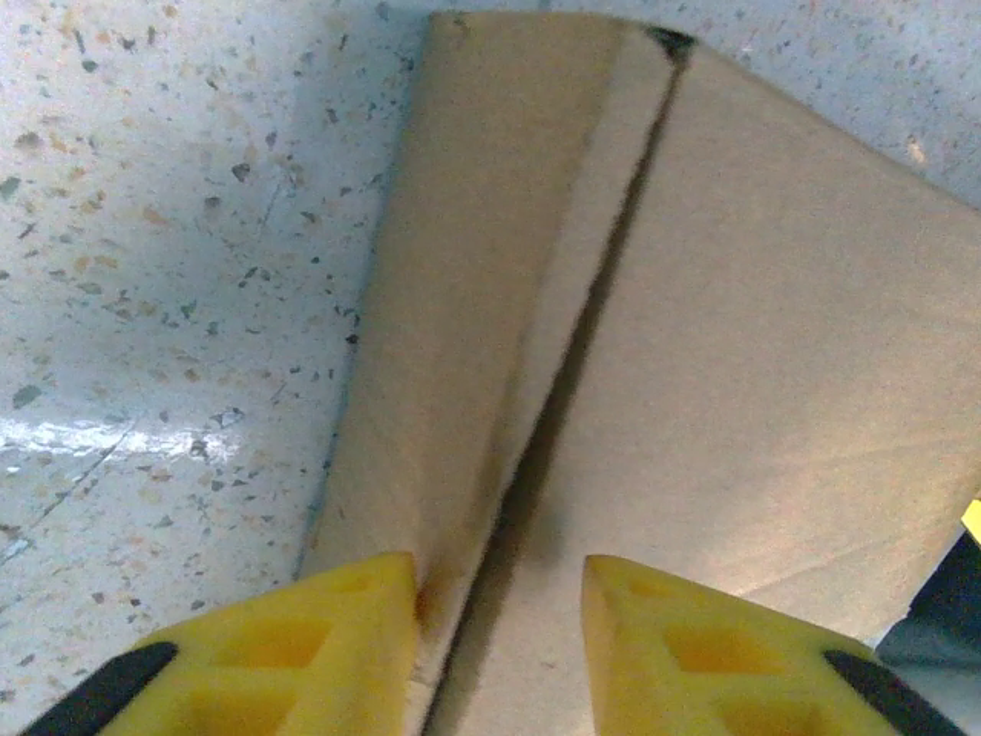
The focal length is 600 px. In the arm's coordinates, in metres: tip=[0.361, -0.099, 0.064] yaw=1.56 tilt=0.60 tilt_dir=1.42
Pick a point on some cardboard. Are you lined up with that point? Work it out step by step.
Cardboard: pixel (757, 433)
Spot straight below the gripper: (477, 559)
Gap right in the picture ≈ 0.074 m
Gap up in the picture ≈ -0.005 m, after correcting for the viewing angle (in raw pixels, the point is above the landing spot)
Picture right, in the arm's axes = (cos(yaw), sin(yaw)) = (cos(1.56), sin(1.56)) = (0.011, 1.000)
Picture up, in the arm's axes = (-sin(yaw), cos(yaw)) = (-1.000, 0.011)
Move = gap right * picture right + gap up * picture up = 0.074 * (0.011, 1.000) + (-0.005) * (-1.000, 0.011) = (0.006, 0.074) m
Goal = tip + move = (0.361, -0.099) + (0.006, 0.074) = (0.367, -0.025) m
Distance to move = sqrt(0.006^2 + 0.074^2) = 0.074 m
Lined up (within 0.02 m)? 0.074 >= 0.02, so no
